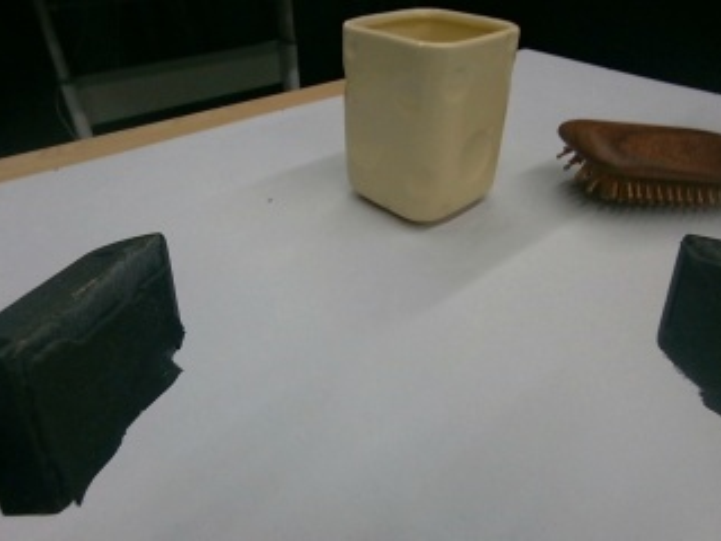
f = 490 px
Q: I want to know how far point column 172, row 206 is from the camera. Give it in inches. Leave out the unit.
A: 13.2
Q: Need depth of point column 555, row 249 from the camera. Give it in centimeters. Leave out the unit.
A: 29.3
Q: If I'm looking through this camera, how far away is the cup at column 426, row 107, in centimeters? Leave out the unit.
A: 25.9
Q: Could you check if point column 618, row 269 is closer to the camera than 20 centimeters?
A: no
